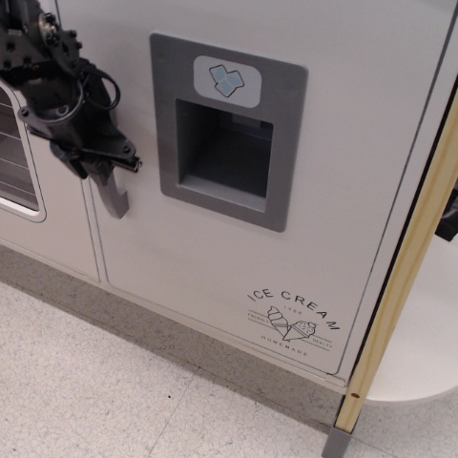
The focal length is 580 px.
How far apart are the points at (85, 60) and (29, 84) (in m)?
0.046
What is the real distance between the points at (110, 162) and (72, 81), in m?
0.080
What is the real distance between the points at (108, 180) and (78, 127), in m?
0.063
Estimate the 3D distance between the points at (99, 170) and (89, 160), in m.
0.052
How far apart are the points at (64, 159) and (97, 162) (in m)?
0.036
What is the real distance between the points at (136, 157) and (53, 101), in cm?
7.4
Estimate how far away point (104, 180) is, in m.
0.457
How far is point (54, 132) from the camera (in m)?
0.420
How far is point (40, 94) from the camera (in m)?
0.366
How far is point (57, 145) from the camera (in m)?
0.450
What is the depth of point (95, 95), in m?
0.403
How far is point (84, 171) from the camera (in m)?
0.486
